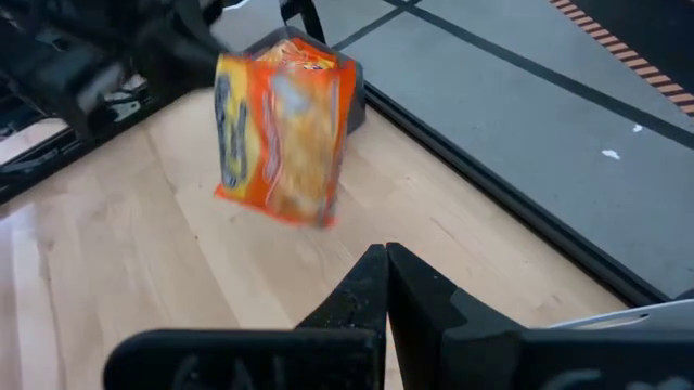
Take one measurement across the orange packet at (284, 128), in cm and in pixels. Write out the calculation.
Real size ≈ 10.2 cm
Opposite edges: (216, 116), (343, 139)
Size in pixels = sqrt((343 - 216)^2 + (139 - 116)^2) = 129 px
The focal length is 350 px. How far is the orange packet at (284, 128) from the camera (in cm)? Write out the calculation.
Distance from the camera = focal length * real size / size in pixels = 350 * 10.2 / 129 = 27.7 cm
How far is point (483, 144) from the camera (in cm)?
147.8
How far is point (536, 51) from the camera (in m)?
1.715
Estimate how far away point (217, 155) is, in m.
0.524
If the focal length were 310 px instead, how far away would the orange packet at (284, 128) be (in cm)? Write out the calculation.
Distance from the camera = focal length * real size / size in pixels = 310 * 10.2 / 129 = 24.5 cm
